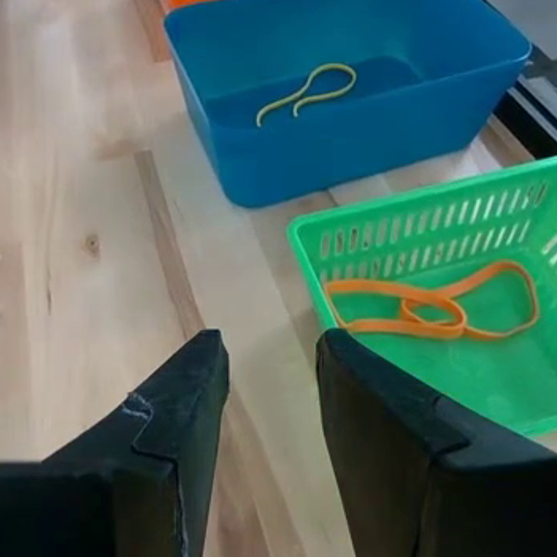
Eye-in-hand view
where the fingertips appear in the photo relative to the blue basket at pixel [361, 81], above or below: below
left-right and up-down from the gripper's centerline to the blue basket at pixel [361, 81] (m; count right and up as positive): 0.084, 0.049
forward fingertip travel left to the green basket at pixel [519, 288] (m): 0.146
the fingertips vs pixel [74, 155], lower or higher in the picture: lower
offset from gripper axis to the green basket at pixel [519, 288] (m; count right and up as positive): 0.137, -0.047
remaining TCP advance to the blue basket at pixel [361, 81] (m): 0.298
